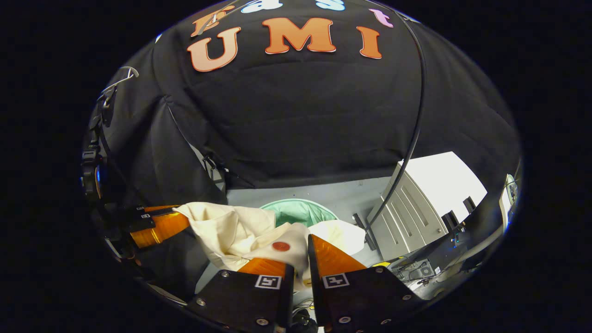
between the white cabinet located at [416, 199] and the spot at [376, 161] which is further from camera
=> spot at [376, 161]
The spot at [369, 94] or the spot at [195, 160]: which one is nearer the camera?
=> spot at [369, 94]
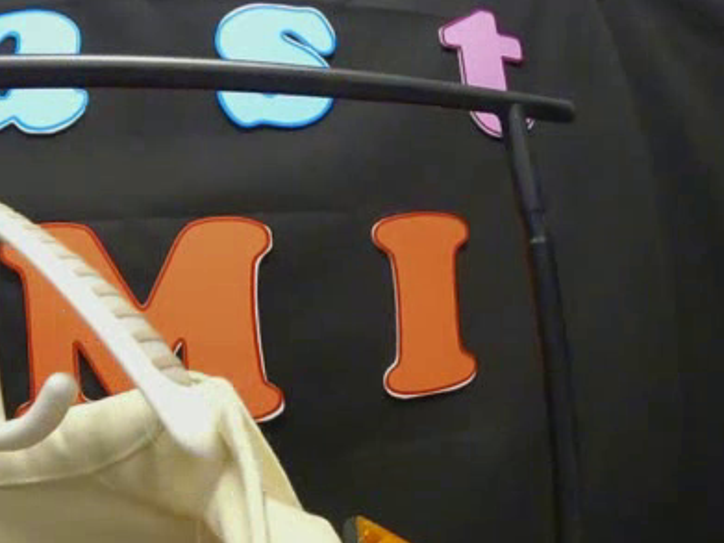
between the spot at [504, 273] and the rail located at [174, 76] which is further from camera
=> spot at [504, 273]
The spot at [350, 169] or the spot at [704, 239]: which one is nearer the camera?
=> spot at [350, 169]
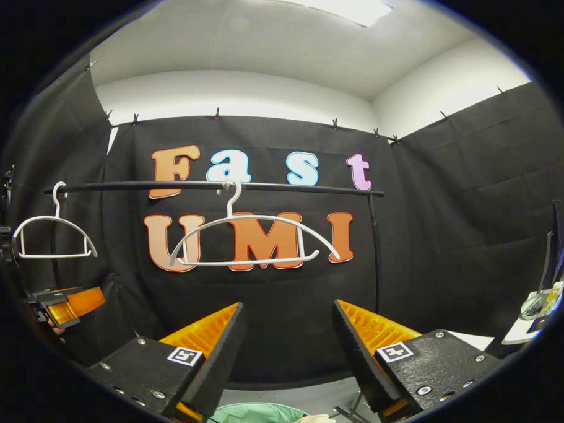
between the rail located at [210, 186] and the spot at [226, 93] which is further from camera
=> spot at [226, 93]
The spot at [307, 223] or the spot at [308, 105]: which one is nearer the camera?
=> spot at [307, 223]
